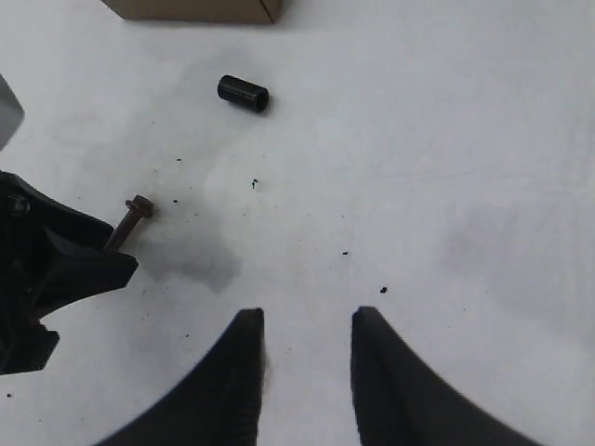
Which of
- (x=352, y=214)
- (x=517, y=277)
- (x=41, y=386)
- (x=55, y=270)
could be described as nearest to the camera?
(x=55, y=270)

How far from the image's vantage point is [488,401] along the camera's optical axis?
242mm

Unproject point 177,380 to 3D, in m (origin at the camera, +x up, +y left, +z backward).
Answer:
(-0.116, 0.079, -0.299)

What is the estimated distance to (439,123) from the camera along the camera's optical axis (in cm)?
28.1

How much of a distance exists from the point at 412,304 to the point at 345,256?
0.048 metres

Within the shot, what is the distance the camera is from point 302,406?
27.0 cm

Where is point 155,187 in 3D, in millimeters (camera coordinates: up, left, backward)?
(12, 105, -335)

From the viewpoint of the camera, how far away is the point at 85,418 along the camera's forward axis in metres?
0.312

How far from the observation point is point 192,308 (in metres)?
0.306

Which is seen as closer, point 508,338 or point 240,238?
point 508,338

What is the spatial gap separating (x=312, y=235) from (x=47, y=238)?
14.8 centimetres

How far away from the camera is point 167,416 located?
0.067 m

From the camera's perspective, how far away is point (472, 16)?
0.290 metres

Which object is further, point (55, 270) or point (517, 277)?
point (517, 277)

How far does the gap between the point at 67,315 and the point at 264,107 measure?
0.208 meters

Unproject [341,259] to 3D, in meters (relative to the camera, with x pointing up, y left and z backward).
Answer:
(-0.035, -0.027, -0.282)

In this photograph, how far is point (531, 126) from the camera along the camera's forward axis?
0.869 ft

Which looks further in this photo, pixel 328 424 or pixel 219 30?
pixel 219 30

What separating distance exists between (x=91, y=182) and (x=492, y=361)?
30.2 centimetres

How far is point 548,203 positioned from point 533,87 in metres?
0.069

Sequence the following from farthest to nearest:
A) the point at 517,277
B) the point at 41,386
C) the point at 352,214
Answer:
the point at 41,386
the point at 352,214
the point at 517,277

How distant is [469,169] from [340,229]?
0.085m

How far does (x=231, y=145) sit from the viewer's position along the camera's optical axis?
323 millimetres
